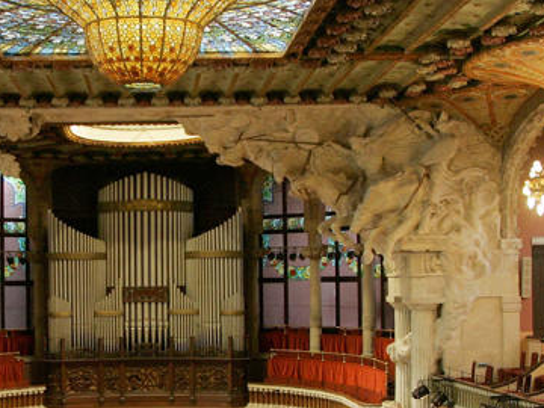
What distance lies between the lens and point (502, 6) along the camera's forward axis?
557 inches

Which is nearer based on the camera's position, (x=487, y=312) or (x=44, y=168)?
(x=487, y=312)

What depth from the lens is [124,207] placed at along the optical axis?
85.2ft

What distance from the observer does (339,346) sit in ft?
82.9

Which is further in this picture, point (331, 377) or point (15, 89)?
point (331, 377)

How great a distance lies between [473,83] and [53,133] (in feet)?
34.3

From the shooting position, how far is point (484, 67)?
1683 centimetres

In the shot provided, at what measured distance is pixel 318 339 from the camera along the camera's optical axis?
25.4 metres

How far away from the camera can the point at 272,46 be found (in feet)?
52.5

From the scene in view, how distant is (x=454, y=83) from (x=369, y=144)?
2.29 meters

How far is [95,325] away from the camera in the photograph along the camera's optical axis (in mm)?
25561

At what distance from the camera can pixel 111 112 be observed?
19.5 m

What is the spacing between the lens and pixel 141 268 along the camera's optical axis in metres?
25.8

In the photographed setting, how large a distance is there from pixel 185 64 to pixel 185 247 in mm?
15665

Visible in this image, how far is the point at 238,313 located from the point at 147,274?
243 cm

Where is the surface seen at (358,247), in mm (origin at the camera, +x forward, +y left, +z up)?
(21884, -1748, -892)

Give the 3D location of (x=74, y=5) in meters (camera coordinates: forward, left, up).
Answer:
(10.75, 2.03, 2.04)

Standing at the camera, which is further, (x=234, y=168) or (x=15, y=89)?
(x=234, y=168)

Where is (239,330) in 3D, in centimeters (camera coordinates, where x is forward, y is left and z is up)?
(2572, 81, -309)

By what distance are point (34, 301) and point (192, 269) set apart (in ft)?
13.4

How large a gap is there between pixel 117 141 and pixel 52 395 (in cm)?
636
